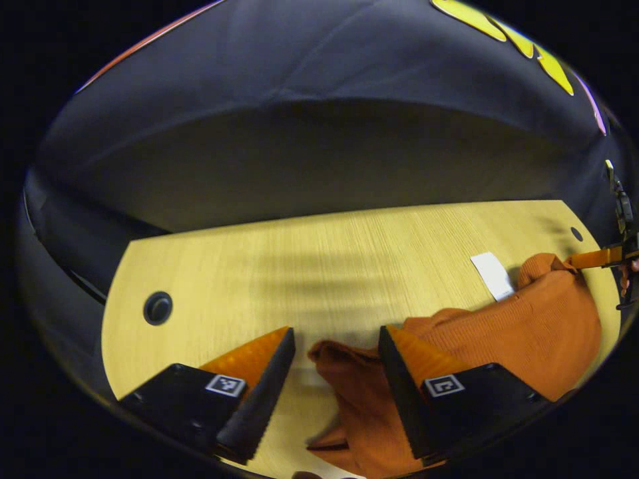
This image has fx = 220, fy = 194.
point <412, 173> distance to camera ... 243 millimeters.
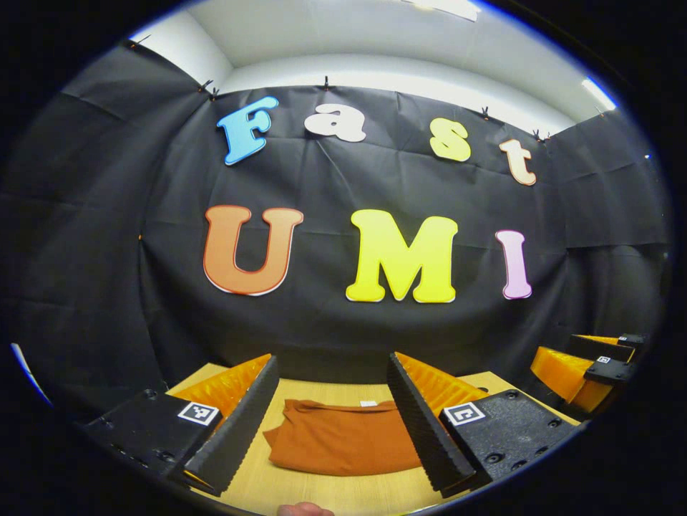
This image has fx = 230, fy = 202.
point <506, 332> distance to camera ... 651 millimeters.
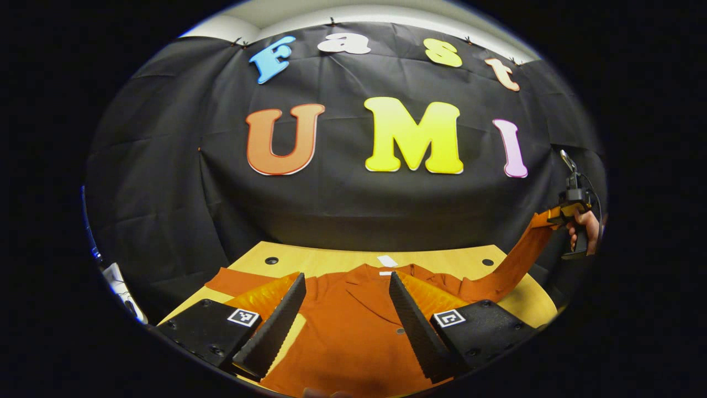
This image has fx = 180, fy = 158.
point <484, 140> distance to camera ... 486 millimeters.
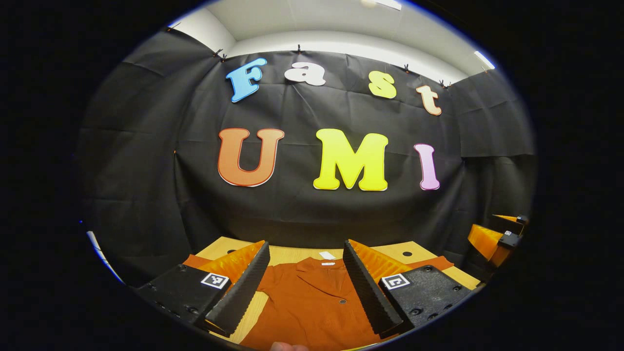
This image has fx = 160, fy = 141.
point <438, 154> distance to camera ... 681 millimeters.
